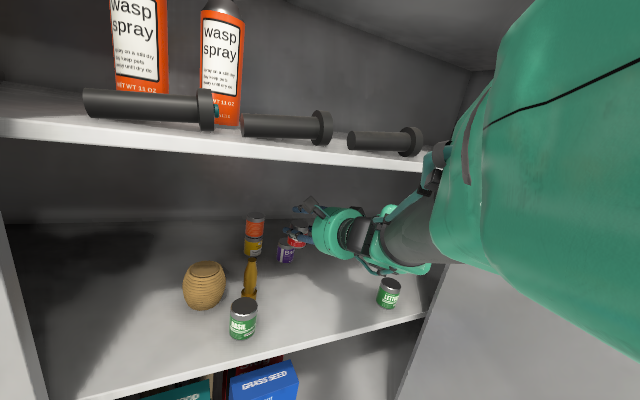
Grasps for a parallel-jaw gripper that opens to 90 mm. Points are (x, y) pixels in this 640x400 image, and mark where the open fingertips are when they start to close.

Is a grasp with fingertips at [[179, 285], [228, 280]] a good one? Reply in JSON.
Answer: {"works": true}

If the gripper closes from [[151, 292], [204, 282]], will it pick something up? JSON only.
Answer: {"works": false, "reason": "finger_hits_object"}

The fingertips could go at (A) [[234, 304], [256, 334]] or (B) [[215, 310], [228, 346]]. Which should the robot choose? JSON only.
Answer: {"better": "A", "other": "slips"}

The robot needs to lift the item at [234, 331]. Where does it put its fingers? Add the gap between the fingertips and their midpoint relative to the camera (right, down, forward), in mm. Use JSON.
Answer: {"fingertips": [[223, 320], [262, 318]], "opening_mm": 69, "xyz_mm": [-142, 221, 463]}

